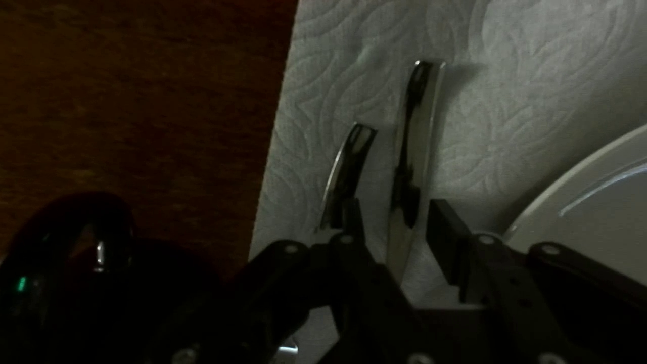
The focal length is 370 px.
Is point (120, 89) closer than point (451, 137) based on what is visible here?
Yes

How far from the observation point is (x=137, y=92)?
0.453ft

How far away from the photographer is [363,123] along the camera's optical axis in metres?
0.152

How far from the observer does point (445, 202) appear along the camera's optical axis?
15.9 centimetres

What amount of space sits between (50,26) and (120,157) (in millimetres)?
49

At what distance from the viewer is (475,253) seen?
11.8 centimetres

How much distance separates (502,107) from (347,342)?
125 mm

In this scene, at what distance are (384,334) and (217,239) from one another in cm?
11.2

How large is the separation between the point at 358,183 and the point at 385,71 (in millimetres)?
49

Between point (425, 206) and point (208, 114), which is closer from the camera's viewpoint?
point (208, 114)

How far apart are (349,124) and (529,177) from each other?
0.092 metres

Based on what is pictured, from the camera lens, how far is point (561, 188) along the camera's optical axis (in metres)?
0.156

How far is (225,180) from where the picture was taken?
15.8cm

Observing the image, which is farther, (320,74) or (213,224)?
(213,224)

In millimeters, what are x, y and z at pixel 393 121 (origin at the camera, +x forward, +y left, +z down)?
(155, -29, -26)

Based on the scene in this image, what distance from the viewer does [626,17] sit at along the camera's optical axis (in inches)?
6.12

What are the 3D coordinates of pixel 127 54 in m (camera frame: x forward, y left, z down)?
(0.132, 0.070, -0.046)

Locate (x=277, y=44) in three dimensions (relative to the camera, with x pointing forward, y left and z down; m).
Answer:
(0.139, 0.017, -0.052)

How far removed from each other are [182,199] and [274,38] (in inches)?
3.01

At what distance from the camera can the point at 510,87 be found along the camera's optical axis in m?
0.157

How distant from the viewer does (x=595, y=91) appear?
16.6 cm
